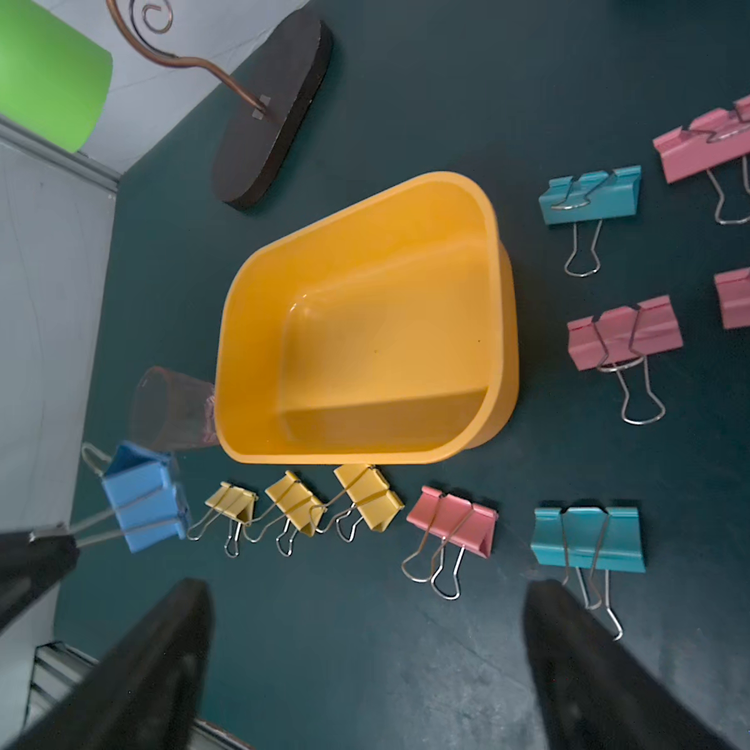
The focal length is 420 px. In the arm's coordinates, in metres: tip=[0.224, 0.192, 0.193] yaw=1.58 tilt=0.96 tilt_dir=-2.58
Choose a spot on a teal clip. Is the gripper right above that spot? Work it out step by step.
Teal clip: at (588, 539)
Going straight down, the gripper lands at: (556, 552)
Offset right in the picture ≈ 0.016 m
Offset up in the picture ≈ 0.007 m
Picture right, in the arm's axes = (cos(yaw), sin(yaw)) = (cos(1.58), sin(1.58)) = (-0.009, 1.000)
Picture up, in the arm's axes = (-sin(yaw), cos(yaw)) = (-1.000, -0.009)
Move = offset right × picture right + offset up × picture up = 0.016 × (-0.009, 1.000) + 0.007 × (-1.000, -0.009) = (-0.007, 0.016) m
Target = tip + move = (0.224, 0.192) + (-0.007, 0.016) = (0.217, 0.208) m
Length of the move = √((-0.007)² + 0.016²) = 0.017 m
Lined up (within 0.02 m)? 0.017 < 0.02, so yes
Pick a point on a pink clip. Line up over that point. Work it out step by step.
Pink clip: at (455, 520)
Going straight down, the gripper lands at: (556, 552)
Offset right in the picture ≈ -0.059 m
Offset up in the picture ≈ 0.015 m
Picture right, in the arm's axes = (cos(yaw), sin(yaw)) = (cos(1.58), sin(1.58)) = (-0.009, 1.000)
Picture up, in the arm's axes = (-sin(yaw), cos(yaw)) = (-1.000, -0.009)
Move = offset right × picture right + offset up × picture up = -0.059 × (-0.009, 1.000) + 0.015 × (-1.000, -0.009) = (-0.014, -0.059) m
Target = tip + move = (0.224, 0.192) + (-0.014, -0.059) = (0.210, 0.133) m
Length of the move = √((-0.014)² + (-0.059)²) = 0.061 m
Lined up before the move (within 0.02 m)? 0.061 ≥ 0.02, so no
